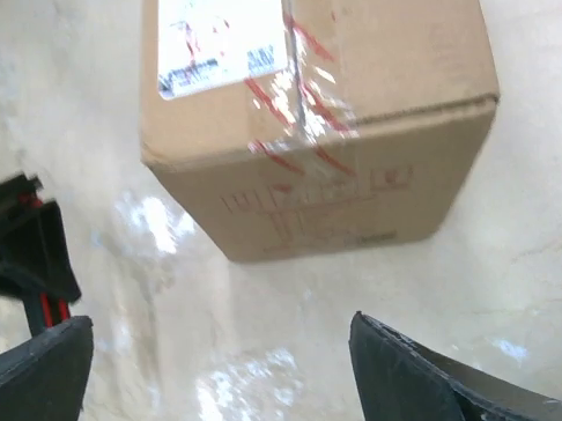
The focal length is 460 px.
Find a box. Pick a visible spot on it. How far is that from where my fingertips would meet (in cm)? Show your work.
Where the fingertips would meet: at (218, 325), depth ≈ 14.9 cm
Box: at (318, 118), depth ≈ 22.7 cm
Forward = object depth - fingertip depth = 22.7 - 14.9 = 7.8 cm
Right of the fingertips ≈ 4.9 cm
Down from the fingertips ≈ -9.4 cm
Straight-line distance = √(forward² + right² + down²) = √(7.8² + 4.9² + (-9.4)²) = 13.2 cm
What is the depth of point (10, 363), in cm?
9.9
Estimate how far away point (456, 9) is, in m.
0.23
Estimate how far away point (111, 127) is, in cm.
51.0
